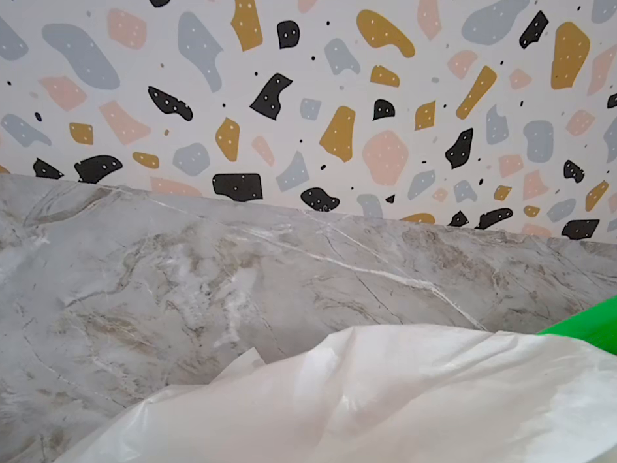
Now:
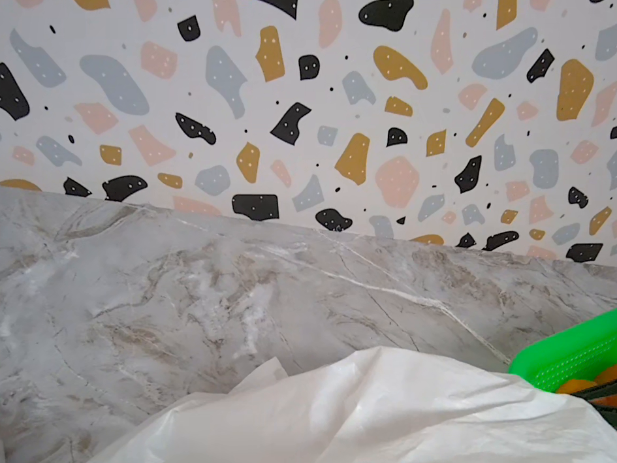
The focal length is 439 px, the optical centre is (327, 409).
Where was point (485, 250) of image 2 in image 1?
[478, 229]
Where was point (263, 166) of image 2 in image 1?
[244, 143]
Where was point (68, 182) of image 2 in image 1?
[37, 163]
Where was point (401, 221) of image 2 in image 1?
[390, 200]
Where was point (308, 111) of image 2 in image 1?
[289, 82]
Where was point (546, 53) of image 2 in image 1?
[539, 15]
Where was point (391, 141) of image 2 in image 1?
[378, 114]
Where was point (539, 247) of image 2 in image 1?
[534, 224]
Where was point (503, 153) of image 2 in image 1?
[496, 125]
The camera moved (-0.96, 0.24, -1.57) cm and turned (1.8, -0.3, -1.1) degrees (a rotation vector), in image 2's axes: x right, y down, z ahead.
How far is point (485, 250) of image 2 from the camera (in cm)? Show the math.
In image 1: (478, 229)
Lens distortion: small, but non-square pixels can throw off triangulation
Estimated depth ≈ 61.2 cm
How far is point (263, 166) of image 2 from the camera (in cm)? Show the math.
In image 1: (244, 143)
Lens distortion: small, but non-square pixels can throw off triangulation
Estimated depth ≈ 50.6 cm
